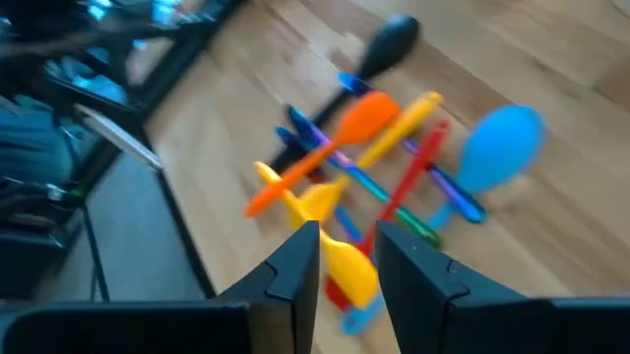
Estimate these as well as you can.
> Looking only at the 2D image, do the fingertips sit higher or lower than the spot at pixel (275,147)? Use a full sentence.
The fingertips are lower in the 2D image.
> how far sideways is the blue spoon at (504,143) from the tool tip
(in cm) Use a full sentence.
To be in line with the blue spoon at (504,143), the fingertips should slide 15.6 centimetres right.
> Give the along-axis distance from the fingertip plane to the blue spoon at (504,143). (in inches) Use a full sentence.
Measured along the approach axis, the fingertips are short of the blue spoon at (504,143) by 7.3 inches.
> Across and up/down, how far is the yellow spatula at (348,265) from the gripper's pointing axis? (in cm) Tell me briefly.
You'd move 1.6 centimetres right and 13.1 centimetres down.
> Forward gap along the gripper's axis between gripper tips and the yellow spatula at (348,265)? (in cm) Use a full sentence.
To be level with the yellow spatula at (348,265), the gripper must still advance 16.1 centimetres.
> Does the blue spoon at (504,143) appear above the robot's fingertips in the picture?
Yes.
